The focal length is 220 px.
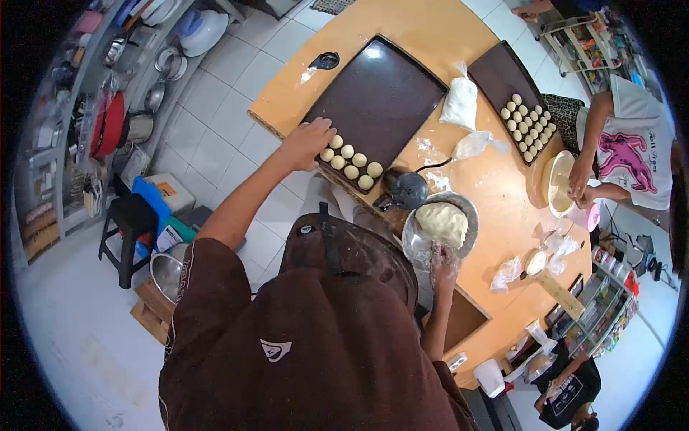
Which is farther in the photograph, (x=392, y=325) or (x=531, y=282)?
(x=531, y=282)

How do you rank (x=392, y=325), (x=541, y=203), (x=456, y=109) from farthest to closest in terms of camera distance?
1. (x=541, y=203)
2. (x=456, y=109)
3. (x=392, y=325)

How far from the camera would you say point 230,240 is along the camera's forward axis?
30.9 cm

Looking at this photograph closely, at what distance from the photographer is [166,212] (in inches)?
36.21

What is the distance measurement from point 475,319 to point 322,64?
112.9 centimetres

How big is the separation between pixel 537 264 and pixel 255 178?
3.289ft

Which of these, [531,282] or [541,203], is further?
[531,282]

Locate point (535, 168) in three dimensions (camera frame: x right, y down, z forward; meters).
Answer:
(0.655, -0.194, 0.553)

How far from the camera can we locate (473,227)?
53.3cm

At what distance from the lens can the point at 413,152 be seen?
20.85 inches

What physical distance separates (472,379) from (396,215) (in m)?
1.215

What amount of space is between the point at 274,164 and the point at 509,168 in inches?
26.37

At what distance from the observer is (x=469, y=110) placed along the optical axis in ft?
1.502

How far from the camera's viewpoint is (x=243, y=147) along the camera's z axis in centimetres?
117.1

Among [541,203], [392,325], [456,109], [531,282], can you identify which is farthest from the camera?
[531,282]

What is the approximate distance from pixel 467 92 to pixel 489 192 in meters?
0.304

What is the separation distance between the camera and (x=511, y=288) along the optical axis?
0.720 metres

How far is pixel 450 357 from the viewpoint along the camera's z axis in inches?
32.87

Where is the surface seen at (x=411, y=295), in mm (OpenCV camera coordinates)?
(138, 160, 460)

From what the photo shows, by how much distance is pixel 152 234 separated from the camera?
0.925 metres

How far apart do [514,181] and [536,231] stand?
0.832 ft

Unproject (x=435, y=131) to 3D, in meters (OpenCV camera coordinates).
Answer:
(0.226, -0.243, 0.517)
